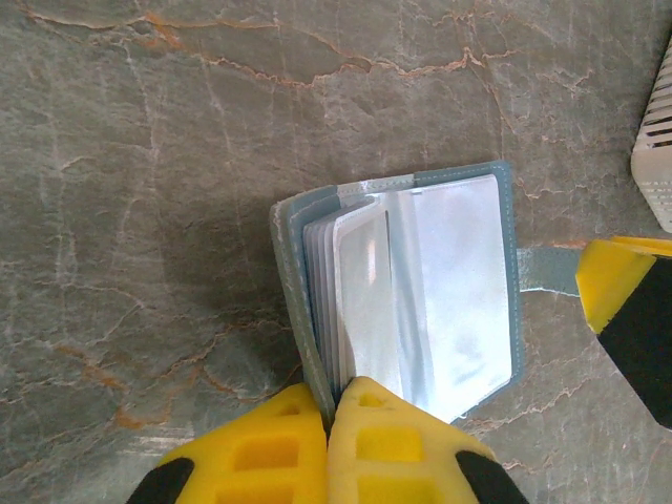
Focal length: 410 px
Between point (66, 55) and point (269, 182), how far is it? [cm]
Roughly 5.8 centimetres in a straight line.
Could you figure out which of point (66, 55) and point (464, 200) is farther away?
Point (464, 200) is deeper.
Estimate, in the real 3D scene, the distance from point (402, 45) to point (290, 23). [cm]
Around 4.7 centimetres, point to point.
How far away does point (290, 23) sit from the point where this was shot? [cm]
Depth: 12.7 centimetres.
